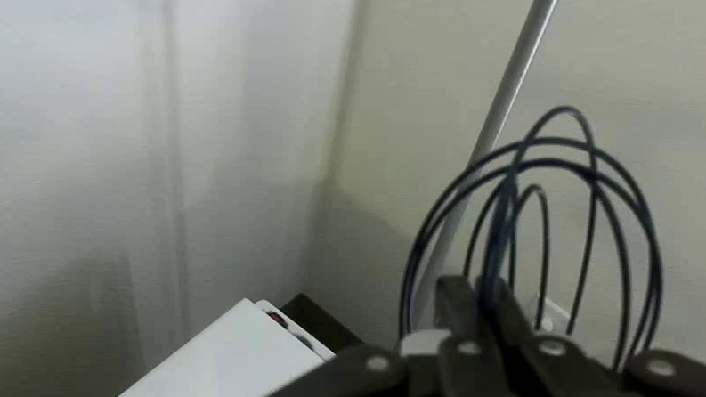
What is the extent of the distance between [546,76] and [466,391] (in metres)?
0.743

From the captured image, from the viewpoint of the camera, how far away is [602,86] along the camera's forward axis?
75.6 centimetres

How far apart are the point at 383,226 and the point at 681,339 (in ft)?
1.614

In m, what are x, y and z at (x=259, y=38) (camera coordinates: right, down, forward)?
(-0.112, -0.190, 0.800)

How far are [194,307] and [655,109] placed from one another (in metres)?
0.716

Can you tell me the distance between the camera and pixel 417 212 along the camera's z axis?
3.448ft

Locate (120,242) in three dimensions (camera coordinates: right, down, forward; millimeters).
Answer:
(-284, 55, 799)

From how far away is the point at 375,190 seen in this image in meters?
1.094

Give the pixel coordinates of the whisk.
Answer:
(497, 255)

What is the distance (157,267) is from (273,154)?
9.19 inches

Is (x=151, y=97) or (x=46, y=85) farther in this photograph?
(x=151, y=97)

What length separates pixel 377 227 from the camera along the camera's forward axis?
1131 millimetres

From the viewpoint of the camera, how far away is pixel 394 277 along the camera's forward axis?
116.1cm

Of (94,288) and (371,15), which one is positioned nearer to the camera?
(94,288)

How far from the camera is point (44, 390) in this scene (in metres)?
0.841

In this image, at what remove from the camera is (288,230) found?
1156mm

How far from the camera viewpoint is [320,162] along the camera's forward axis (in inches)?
43.61

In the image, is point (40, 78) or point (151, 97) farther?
point (151, 97)
